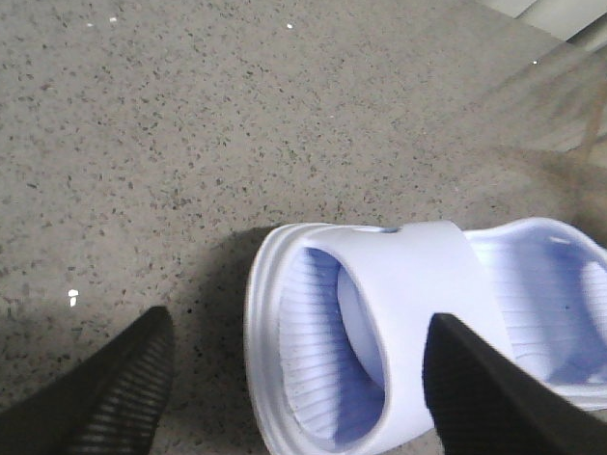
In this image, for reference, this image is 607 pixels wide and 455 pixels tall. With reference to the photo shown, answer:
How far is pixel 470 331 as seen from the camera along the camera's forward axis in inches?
4.12

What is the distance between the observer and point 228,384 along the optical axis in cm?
19.7

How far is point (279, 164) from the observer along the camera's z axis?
0.26 m

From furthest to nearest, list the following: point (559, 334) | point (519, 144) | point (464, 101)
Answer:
point (519, 144) > point (464, 101) > point (559, 334)

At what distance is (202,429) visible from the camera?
0.607 feet

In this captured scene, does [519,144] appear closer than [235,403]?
No

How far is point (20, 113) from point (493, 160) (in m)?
0.37

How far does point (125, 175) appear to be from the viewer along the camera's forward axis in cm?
20.4

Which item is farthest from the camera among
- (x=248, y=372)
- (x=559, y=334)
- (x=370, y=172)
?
(x=370, y=172)

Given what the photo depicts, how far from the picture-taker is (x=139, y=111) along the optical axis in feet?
0.72

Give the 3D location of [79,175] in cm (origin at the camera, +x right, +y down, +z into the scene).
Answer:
(-9.0, -2.1, 19.2)

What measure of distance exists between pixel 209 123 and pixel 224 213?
0.05 metres

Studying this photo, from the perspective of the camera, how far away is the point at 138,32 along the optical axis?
0.776ft

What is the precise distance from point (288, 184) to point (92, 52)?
11.3cm

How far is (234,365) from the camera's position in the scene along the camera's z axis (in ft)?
0.66

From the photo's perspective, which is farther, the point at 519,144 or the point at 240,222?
the point at 519,144

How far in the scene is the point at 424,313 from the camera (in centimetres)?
19.9

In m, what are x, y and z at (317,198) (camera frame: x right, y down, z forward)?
(0.008, -0.017, 0.270)

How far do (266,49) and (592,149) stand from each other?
0.50m

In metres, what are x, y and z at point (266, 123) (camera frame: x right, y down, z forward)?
(-0.021, -0.059, 0.268)

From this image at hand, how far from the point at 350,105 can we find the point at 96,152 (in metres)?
0.18

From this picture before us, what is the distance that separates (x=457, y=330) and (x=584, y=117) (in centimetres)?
65.9

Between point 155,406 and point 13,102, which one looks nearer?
point 155,406
